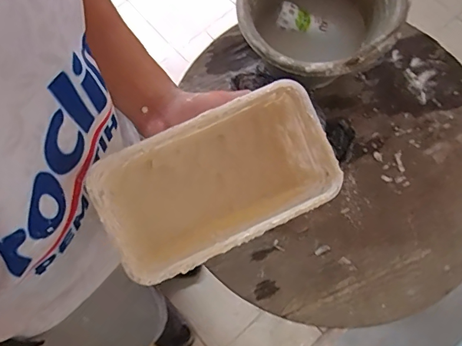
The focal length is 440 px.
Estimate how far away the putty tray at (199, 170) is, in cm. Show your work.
Edges: (105, 229), (324, 131)
Real size ≈ 23.7 cm
Apparent size = √((324 − 105)² + (229 − 131)²) = 240 px
Distance = focal length × real size ÷ apparent size = 440 × 23.7 ÷ 240 = 43.5 cm
